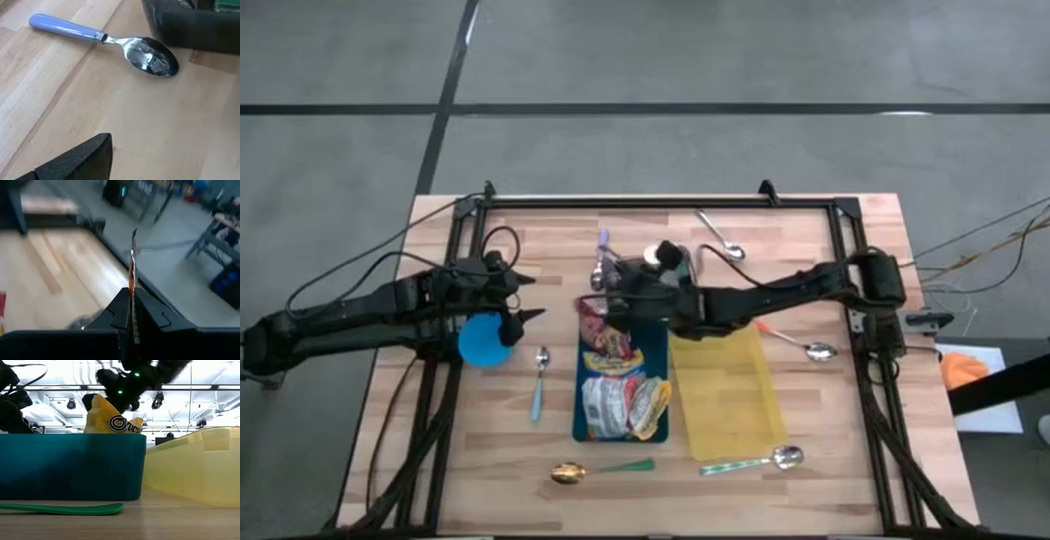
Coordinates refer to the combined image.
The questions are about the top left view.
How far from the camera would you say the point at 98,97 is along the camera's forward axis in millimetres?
258

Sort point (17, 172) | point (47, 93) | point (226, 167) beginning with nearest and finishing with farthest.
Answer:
1. point (226, 167)
2. point (17, 172)
3. point (47, 93)

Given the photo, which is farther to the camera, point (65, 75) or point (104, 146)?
point (65, 75)

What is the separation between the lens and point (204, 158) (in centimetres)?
20.9

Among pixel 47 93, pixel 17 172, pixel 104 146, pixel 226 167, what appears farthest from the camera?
pixel 47 93

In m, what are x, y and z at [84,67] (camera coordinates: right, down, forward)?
(-0.030, -0.020, 0.279)

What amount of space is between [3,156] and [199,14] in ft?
0.606

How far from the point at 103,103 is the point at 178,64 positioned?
0.073 metres

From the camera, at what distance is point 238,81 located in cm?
23.9

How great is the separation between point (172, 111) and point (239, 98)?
2.20 inches

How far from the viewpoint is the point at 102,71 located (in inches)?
10.75

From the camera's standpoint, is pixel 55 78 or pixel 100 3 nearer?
pixel 55 78

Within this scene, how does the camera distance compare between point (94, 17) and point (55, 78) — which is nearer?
point (55, 78)

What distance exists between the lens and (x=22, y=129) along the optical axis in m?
0.255

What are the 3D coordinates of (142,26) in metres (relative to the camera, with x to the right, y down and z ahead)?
(0.023, -0.063, 0.297)

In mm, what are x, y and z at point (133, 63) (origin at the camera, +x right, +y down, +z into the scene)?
(12, -23, 262)

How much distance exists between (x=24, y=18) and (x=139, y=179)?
21.4 centimetres

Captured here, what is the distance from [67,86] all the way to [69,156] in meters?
0.186

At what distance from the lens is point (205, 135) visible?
0.219m

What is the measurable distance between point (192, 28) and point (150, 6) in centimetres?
3.9

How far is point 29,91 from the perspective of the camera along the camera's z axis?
0.275 metres

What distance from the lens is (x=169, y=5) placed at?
0.748 ft

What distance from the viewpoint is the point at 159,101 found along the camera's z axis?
244 millimetres
